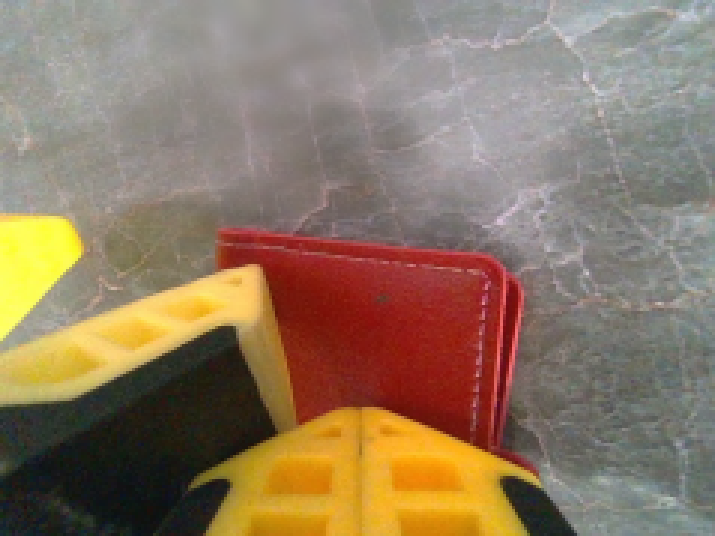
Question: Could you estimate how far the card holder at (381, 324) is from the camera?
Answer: ~10.2 cm

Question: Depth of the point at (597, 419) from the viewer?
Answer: ~8.7 cm

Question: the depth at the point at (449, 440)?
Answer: ~7.5 cm

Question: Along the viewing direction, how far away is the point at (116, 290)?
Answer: ~15.8 cm

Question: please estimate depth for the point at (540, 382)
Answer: ~9.1 cm

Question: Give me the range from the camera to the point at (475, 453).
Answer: ~7.0 cm

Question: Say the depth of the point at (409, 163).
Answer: ~9.7 cm

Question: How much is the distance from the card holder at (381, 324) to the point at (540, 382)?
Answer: ~3.6 cm

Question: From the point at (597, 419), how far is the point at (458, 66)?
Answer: ~7.7 cm

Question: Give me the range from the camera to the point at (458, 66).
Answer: ~8.8 cm

